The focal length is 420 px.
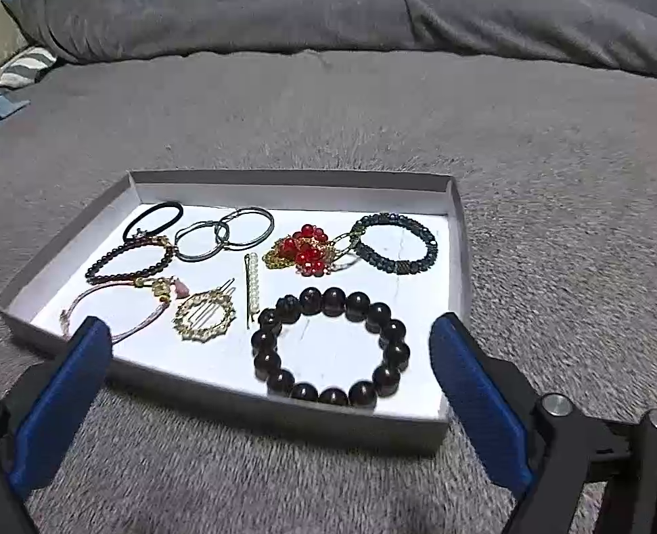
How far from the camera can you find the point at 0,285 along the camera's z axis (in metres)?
0.29

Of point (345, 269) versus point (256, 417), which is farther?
point (345, 269)

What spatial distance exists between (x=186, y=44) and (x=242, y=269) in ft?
2.27

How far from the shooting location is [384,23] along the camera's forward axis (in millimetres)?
640

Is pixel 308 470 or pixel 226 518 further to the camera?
pixel 308 470

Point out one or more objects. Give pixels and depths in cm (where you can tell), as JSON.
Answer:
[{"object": "large dark bead bracelet", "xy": [331, 352]}, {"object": "gold round clip", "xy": [206, 315], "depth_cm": 25.9}, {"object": "dark green bracelet", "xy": [395, 243]}, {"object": "pink cord bracelet", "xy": [116, 310]}, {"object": "shallow grey tray", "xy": [292, 180], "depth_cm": 32.3}]

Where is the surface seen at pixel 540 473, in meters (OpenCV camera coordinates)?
(0.039, 0.038, 0.061)

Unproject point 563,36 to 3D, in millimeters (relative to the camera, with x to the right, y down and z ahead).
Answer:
(429, -372, 560)

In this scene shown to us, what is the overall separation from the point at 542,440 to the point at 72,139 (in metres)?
0.64

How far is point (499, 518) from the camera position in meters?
0.15

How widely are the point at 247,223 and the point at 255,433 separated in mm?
184

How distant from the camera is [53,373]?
0.255 ft

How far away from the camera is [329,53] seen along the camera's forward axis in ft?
2.19

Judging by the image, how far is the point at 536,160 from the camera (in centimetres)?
36.5

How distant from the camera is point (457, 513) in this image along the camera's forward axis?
0.510 ft

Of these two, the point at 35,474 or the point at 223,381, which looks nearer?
the point at 35,474

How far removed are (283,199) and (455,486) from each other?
0.25m

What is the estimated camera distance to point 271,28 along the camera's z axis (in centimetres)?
69.2
